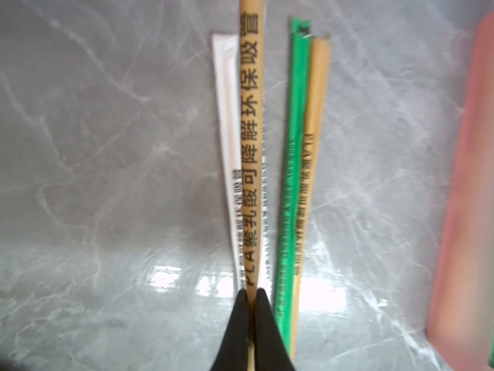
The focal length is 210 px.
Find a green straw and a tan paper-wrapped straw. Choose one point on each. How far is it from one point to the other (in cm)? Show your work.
Green straw: pixel (301, 37), depth ≈ 13.5 cm
Tan paper-wrapped straw: pixel (322, 45), depth ≈ 13.6 cm
Offset in the image plane ≈ 1.4 cm
Depth offset = 13.6 - 13.5 = 0.1 cm
Straight-line distance = √(offset in the image plane² + depth offset²) = √(1.4² + 0.1²) = 1.4 cm
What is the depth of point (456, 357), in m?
0.14
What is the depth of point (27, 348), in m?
0.12
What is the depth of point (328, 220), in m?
0.15
